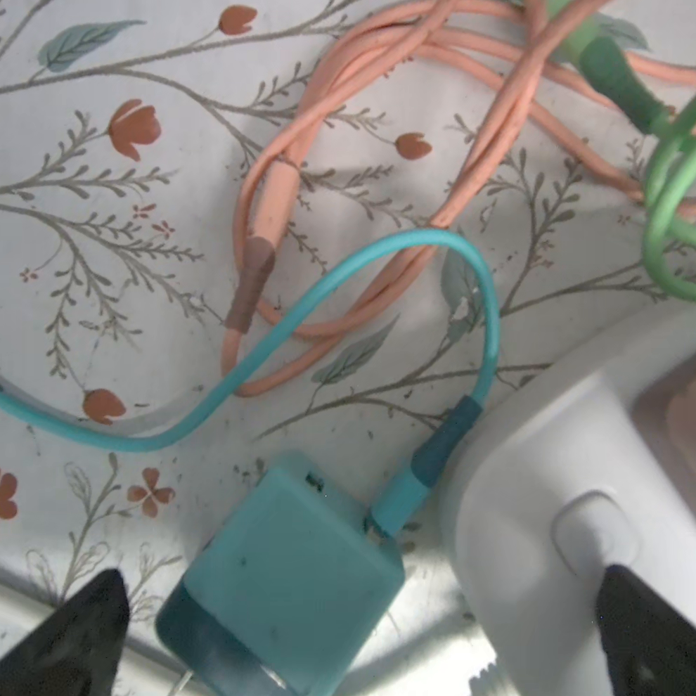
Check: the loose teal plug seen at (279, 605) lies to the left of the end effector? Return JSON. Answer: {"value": true}
